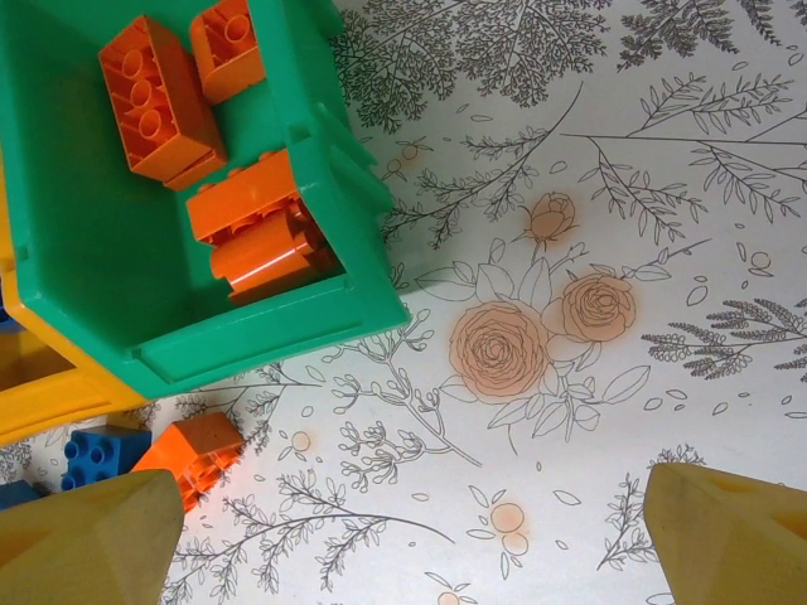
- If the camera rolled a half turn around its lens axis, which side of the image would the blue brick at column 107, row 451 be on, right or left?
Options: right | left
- right
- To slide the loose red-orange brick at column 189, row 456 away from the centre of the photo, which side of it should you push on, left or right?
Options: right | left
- right
